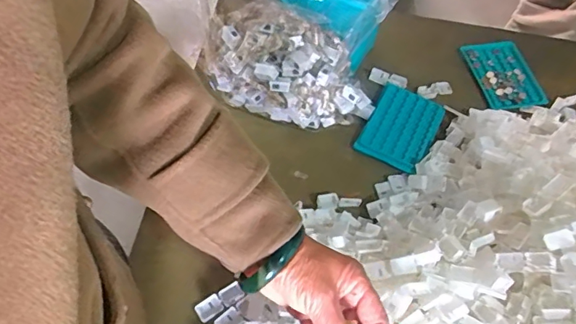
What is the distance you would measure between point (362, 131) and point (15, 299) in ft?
1.779

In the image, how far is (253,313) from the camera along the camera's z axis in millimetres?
529

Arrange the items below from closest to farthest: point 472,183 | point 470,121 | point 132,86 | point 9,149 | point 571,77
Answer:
point 9,149 → point 132,86 → point 472,183 → point 470,121 → point 571,77

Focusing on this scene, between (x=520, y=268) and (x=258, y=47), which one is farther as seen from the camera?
(x=258, y=47)

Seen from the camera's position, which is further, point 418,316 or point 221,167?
point 418,316

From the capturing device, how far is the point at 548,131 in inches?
25.80

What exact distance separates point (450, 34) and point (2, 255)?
74.5cm

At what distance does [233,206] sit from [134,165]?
75 millimetres

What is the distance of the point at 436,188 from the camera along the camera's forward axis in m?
0.601

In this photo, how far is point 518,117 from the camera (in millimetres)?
678

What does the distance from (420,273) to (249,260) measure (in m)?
0.216

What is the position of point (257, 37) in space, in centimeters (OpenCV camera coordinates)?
(-3.8, -15.4, 60.3)

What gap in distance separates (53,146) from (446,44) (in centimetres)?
70.9

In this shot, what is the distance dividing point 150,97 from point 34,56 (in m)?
0.171

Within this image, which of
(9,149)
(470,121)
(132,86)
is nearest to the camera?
(9,149)

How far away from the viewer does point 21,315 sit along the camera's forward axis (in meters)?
0.164

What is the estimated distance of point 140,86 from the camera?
322mm

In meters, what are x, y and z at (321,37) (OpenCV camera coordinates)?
(0.043, -0.161, 0.630)

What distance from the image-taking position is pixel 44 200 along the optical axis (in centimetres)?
16.4

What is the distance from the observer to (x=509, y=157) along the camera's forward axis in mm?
570

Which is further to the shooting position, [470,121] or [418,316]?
[470,121]

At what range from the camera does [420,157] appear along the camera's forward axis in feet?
2.125

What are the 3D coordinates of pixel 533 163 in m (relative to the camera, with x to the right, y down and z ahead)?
(0.279, 0.002, 0.554)
